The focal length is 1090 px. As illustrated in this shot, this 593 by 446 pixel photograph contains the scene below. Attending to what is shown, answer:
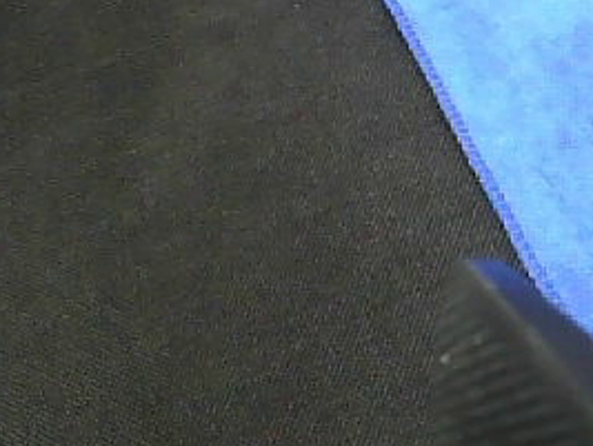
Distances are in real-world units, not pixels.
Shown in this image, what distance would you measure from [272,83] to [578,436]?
14.83 inches

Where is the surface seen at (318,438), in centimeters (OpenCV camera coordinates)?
(0.6, 7.0, 38.1)

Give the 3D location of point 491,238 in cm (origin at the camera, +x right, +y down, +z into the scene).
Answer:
(7.0, 0.5, 41.4)

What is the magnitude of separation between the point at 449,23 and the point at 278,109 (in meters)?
0.083

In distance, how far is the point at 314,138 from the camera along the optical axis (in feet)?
1.455

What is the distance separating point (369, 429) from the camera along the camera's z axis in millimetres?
381

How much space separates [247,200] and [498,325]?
12.87 inches

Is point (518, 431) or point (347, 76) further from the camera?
point (347, 76)

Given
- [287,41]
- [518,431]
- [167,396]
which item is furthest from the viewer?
[287,41]

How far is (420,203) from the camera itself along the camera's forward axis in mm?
424

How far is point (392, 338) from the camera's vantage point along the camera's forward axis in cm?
39.8

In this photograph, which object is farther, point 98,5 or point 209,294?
point 98,5

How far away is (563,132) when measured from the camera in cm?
43.6

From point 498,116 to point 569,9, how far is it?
63 millimetres

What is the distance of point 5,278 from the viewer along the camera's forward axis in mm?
420

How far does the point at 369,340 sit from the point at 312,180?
6.9cm

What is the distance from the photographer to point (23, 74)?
47.3 centimetres

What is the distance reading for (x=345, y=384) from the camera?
1.280 ft

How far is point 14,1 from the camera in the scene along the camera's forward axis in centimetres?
49.6

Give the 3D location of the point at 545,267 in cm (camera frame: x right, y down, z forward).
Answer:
(8.7, 1.4, 40.7)

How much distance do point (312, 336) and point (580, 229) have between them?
104 mm

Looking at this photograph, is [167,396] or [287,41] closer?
[167,396]

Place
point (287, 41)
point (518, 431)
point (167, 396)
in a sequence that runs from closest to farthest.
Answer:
1. point (518, 431)
2. point (167, 396)
3. point (287, 41)
